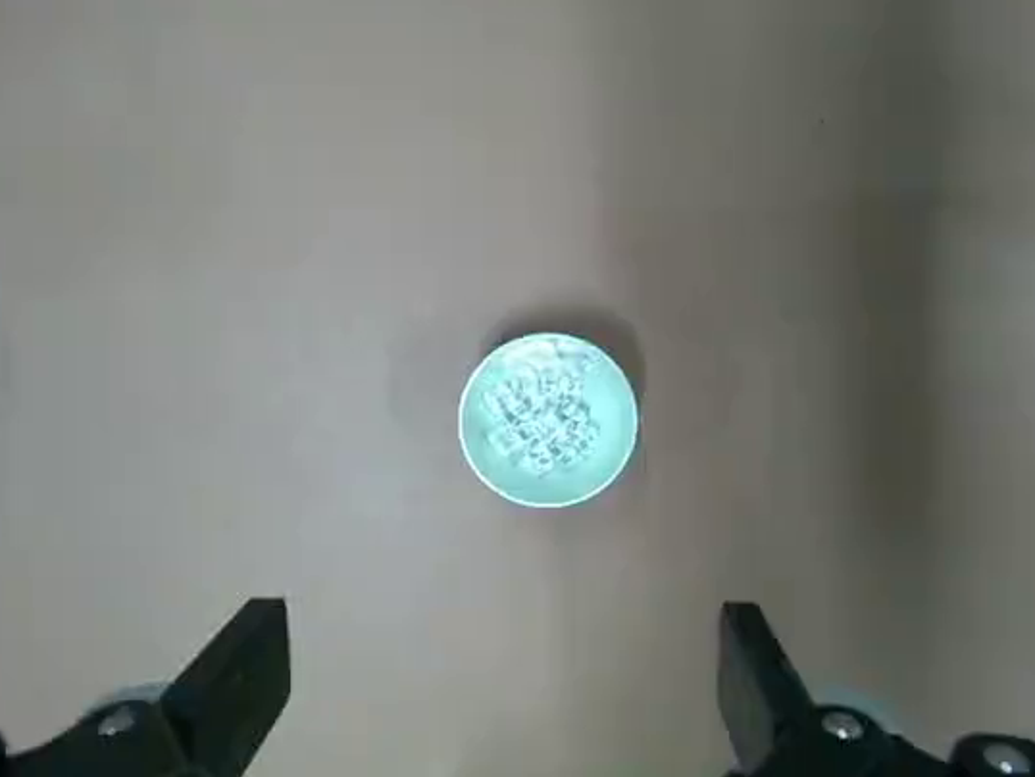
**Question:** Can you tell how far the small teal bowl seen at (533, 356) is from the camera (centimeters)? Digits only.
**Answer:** 58.9

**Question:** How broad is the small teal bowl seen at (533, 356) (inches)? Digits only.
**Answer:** 5.4

